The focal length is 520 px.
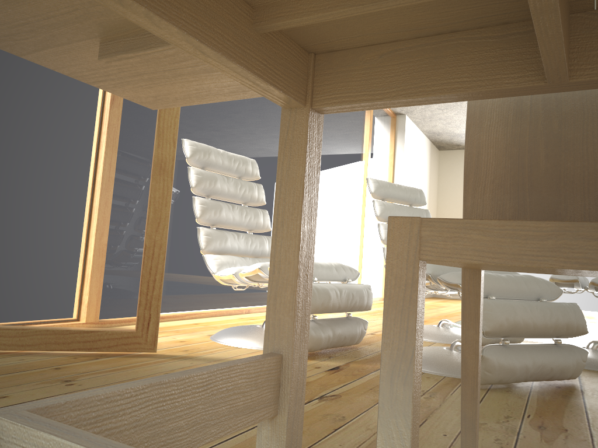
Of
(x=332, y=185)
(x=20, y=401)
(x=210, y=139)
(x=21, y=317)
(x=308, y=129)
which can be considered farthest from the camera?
(x=332, y=185)

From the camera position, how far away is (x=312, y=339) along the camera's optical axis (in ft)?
6.87

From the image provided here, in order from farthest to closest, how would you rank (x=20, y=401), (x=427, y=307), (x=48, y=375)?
(x=427, y=307), (x=48, y=375), (x=20, y=401)

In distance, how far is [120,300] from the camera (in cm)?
189

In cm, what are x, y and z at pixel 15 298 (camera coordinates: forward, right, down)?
(178, -98, 31)

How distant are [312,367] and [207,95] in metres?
1.17

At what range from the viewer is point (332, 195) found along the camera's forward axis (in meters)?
5.09

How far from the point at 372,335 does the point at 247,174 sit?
116cm

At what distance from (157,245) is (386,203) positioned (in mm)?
1773

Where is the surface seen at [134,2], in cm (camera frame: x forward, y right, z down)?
(53, -17, -21)

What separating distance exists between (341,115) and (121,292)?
3.77 meters

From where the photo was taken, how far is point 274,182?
13.3ft

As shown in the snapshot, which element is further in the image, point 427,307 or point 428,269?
point 427,307

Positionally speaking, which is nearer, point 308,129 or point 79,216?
point 308,129

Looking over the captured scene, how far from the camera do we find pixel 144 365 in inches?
68.5

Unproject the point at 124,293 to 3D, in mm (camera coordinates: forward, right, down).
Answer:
(1896, -639, 310)

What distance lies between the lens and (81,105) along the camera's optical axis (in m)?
1.90

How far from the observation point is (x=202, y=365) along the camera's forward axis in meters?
1.81

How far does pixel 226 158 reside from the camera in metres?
2.79

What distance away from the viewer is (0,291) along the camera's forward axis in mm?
1770

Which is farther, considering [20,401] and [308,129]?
[20,401]

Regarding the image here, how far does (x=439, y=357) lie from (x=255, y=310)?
197 cm

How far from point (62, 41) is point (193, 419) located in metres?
0.65
